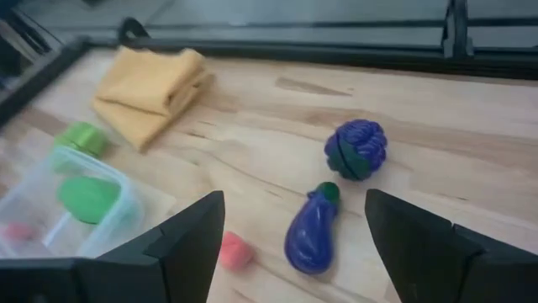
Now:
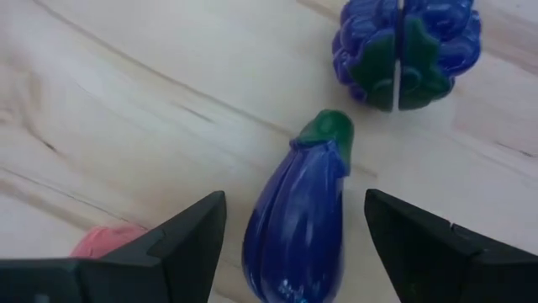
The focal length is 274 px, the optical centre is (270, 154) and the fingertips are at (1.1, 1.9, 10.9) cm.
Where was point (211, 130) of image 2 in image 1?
[278, 200]
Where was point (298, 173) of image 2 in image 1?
[306, 209]
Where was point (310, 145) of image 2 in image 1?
[313, 196]
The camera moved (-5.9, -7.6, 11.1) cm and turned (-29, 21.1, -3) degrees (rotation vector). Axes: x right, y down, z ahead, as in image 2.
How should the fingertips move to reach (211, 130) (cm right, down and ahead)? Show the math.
In image 1: (278, 200)
Lens distortion: small
Corrected for the turn = (278, 200) rotated by (29, -21.1, 3) degrees = (170, 51)
Disparity in y = 51 - 130 = -79 px
Pixels from centre = 51 - 154 = -103 px
Depth = (focal length × move down - pixels from centre × move ahead) / disparity = (274 × (-7.6) - (-103) × 11.1) / (-79) = (-2082.4 - (-1143.3)) / (-79) = -939.1 / (-79) = 11.9 cm
Right of the camera = (x - centre x) × depth / focal length = (211 - 270) × 11.9 / 274 = -2.6 cm
Down from the camera = (y - centre y) × depth / focal length = (130 - 154) × 11.9 / 274 = -1.0 cm
Offset = (right, down, depth) - fingertips = (-2.6, -1.0, 11.9) - (1.1, 1.9, 10.9) = (-3.7, -2.9, 1.0) cm
Would closing now pinch that exact spot? no
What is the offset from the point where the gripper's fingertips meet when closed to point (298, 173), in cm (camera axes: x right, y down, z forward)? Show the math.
In image 1: (306, 209)
Lens distortion: small
Corrected for the turn = (306, 209) rotated by (29, -21.1, 3) degrees = (202, 64)
Disparity in y = 64 - 173 = -109 px
Pixels from centre = 64 - 154 = -90 px
Depth = (focal length × move down - pixels from centre × move ahead) / disparity = (274 × (-7.6) - (-90) × 11.1) / (-109) = (-2082.4 - (-999)) / (-109) = -1083.4 / (-109) = 9.9 cm
Right of the camera = (x - centre x) × depth / focal length = (298 - 270) × 9.9 / 274 = 1.0 cm
Down from the camera = (y - centre y) × depth / focal length = (173 - 154) × 9.9 / 274 = 0.7 cm
Offset = (right, down, depth) - fingertips = (1.0, 0.7, 9.9) - (1.1, 1.9, 10.9) = (-0.1, -1.2, -1.0) cm
Would closing now pinch that exact spot? maybe
